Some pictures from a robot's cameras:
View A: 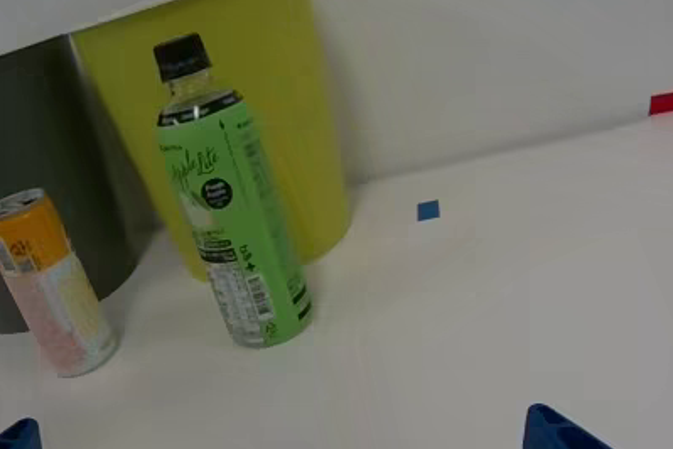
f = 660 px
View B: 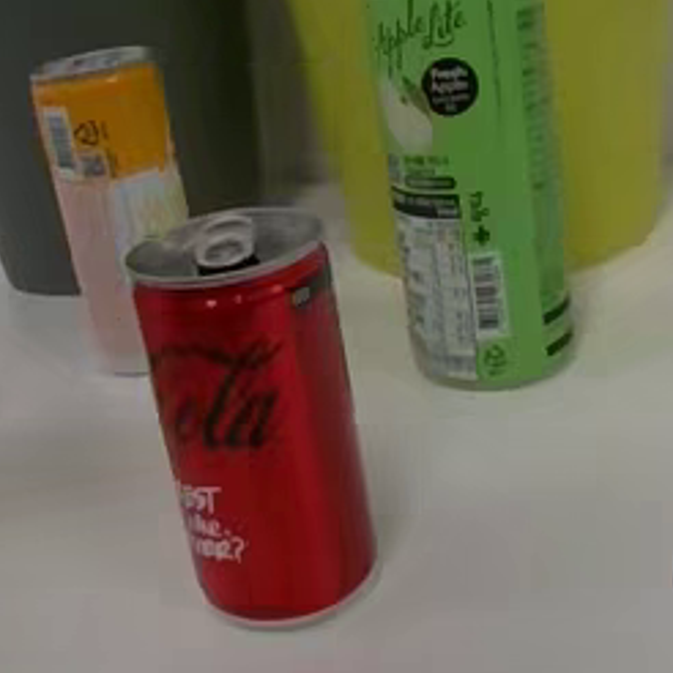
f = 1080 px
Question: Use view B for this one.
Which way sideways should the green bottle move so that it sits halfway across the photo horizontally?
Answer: left

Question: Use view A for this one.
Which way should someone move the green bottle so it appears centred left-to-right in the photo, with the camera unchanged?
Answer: right

